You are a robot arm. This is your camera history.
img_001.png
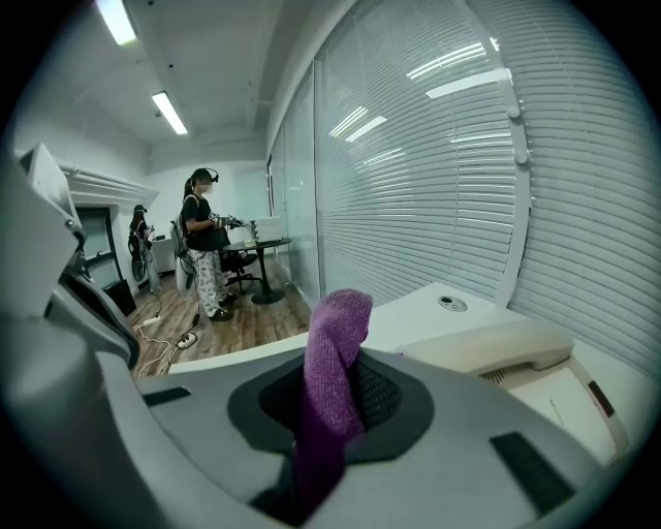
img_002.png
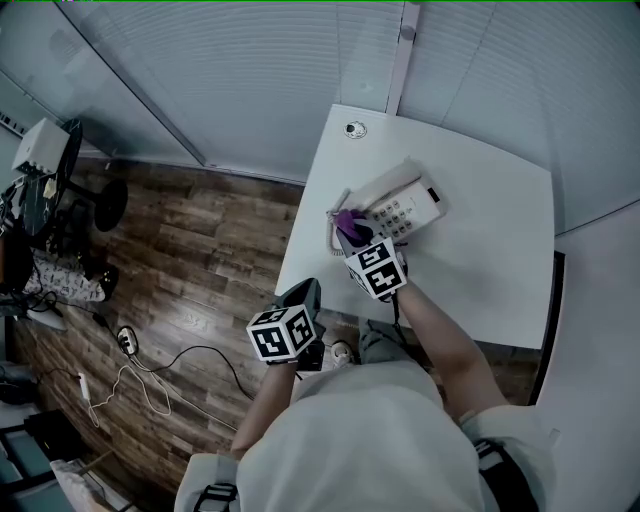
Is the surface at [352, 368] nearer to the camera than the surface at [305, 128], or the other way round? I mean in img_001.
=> surface at [352, 368]
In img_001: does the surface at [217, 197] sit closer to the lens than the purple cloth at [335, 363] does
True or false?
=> false
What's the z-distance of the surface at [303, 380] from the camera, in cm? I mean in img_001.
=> 7.0
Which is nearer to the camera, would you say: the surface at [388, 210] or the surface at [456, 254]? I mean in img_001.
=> surface at [456, 254]
